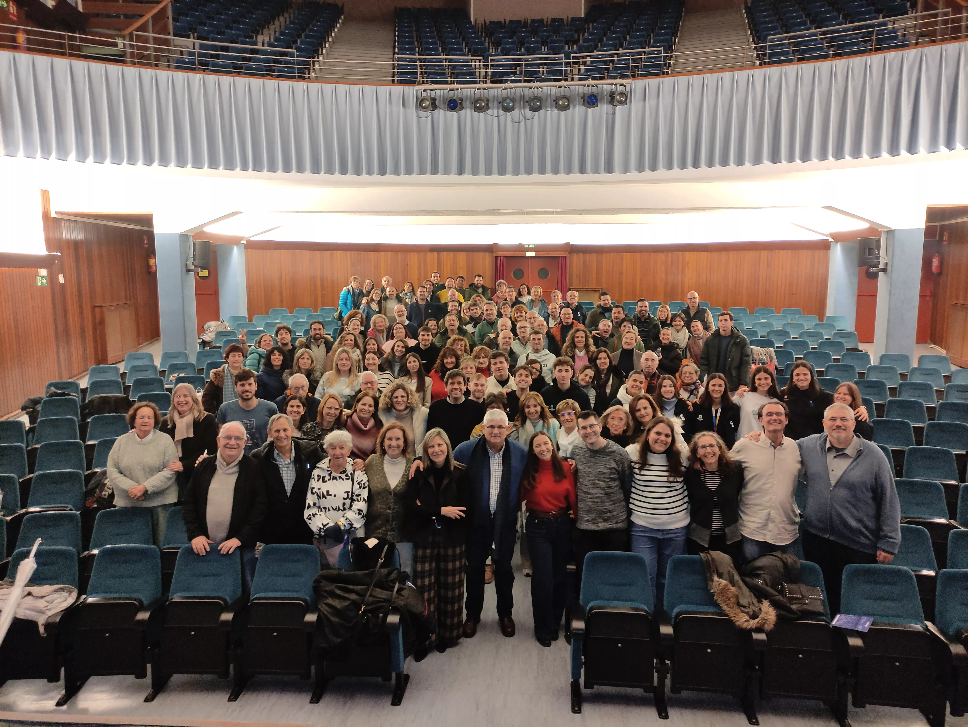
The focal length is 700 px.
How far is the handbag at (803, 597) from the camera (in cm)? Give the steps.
Opposite edges: (777, 589), (822, 592)
Physical size ≈ 28.3 cm
Size in the image = √((822 − 777)² + (592 − 589)²) = 45 px
Depth = focal length × physical size ÷ size in the image = 700 × 28.3 ÷ 45 = 440.2 cm
